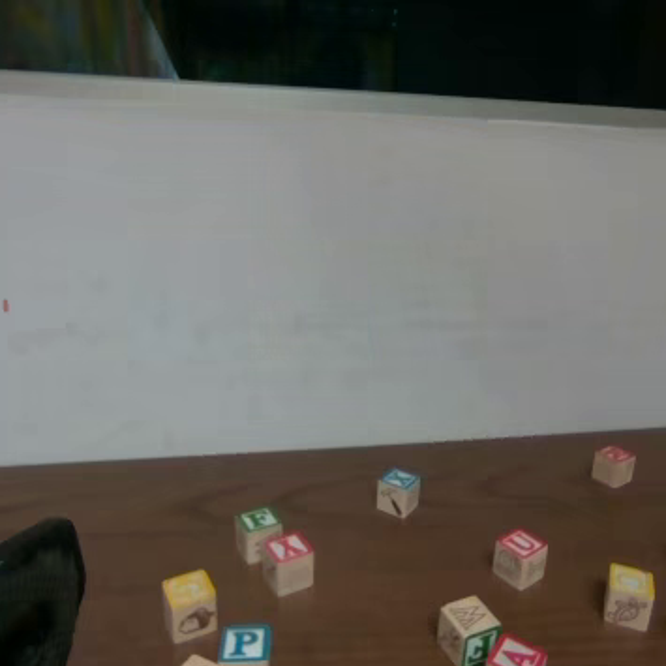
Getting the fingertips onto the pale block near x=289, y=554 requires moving 6 cm left, 27 cm down and 27 cm forward.
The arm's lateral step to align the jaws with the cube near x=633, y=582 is 19 cm right.
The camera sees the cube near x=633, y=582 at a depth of 44 cm.
